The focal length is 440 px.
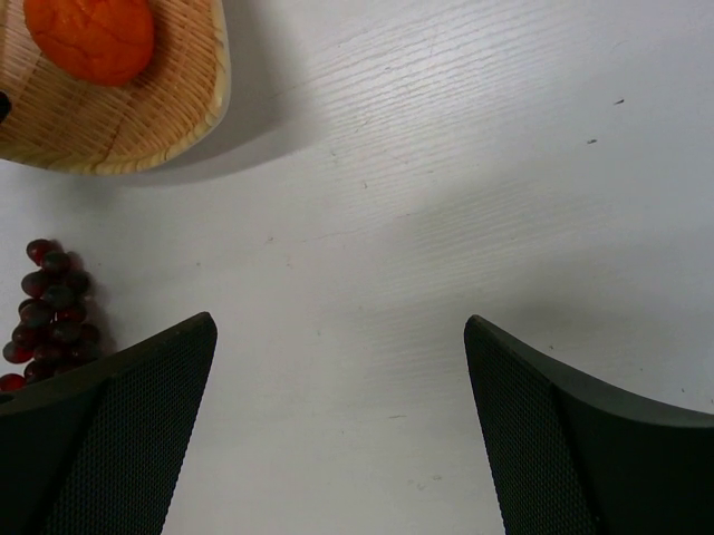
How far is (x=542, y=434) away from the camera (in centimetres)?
8.8

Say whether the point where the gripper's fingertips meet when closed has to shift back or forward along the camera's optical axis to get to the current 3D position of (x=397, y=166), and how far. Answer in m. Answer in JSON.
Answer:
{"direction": "forward", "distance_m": 0.109}

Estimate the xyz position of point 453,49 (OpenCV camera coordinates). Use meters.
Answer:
(0.052, -0.121, 0.234)

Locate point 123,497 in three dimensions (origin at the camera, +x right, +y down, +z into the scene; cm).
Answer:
(-5.0, 4.8, 9.2)

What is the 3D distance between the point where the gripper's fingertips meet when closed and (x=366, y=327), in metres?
0.14

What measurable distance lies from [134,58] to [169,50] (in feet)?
0.09

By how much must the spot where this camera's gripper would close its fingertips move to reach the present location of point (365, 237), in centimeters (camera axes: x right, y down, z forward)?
(1.1, -3.9, 12.6)

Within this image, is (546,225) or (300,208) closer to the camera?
(546,225)

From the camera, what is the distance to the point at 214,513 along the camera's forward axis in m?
0.38

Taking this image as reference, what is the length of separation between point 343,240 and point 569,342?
0.15 metres

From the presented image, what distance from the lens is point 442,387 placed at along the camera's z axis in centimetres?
28.3

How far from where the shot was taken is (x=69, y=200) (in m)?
0.34

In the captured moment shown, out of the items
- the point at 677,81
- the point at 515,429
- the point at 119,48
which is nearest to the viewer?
the point at 515,429

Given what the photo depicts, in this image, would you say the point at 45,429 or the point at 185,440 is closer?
the point at 45,429

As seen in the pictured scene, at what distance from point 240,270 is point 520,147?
7.81 inches

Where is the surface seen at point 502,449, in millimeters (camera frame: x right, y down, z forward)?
(37, 45, 111)

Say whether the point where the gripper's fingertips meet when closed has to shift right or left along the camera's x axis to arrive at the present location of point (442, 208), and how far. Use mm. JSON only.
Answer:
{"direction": "right", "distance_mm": 56}

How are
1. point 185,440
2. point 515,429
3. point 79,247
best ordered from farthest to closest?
point 79,247
point 185,440
point 515,429

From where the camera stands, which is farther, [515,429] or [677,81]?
[677,81]

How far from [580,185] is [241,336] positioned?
24.4 cm

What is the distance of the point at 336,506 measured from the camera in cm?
33.4

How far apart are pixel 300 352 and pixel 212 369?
0.08 meters

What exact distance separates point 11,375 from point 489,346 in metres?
0.37

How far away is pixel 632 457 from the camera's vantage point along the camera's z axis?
0.06m

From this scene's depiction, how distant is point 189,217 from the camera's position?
314 millimetres

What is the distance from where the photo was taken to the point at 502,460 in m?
0.11

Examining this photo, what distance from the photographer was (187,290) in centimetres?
33.0
